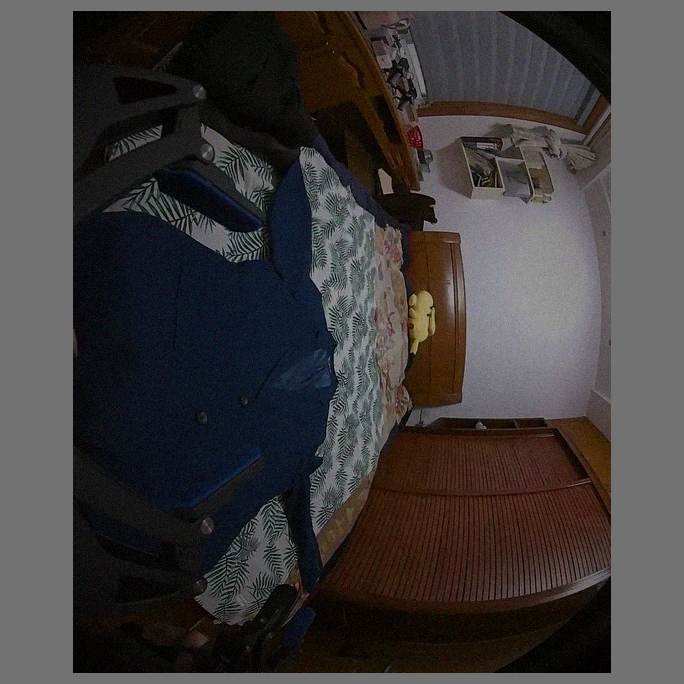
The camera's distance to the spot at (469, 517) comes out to 0.84 m.
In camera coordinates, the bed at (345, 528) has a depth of 0.72 m.
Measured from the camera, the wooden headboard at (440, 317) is 1.91 m away.
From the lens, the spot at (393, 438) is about 1.57 m away.
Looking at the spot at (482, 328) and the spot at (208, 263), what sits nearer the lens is the spot at (208, 263).
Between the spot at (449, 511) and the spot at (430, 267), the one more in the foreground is the spot at (449, 511).
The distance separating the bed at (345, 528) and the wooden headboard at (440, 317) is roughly 1.67 m.
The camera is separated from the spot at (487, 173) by 1.46 m.
